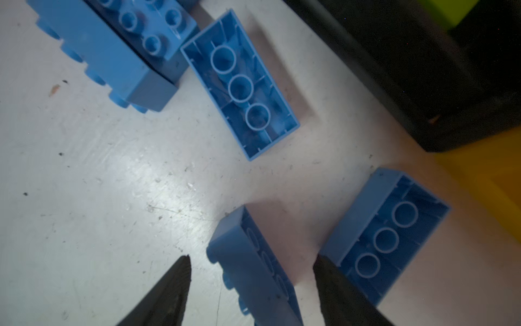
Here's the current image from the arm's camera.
Picture-wise, is the blue lego at pixel (221, 55) up or down from the blue brick at pixel (254, 273)? Up.
To line the gripper up with the blue lego at pixel (221, 55) along the image's horizontal axis, should it move left or right? Left.
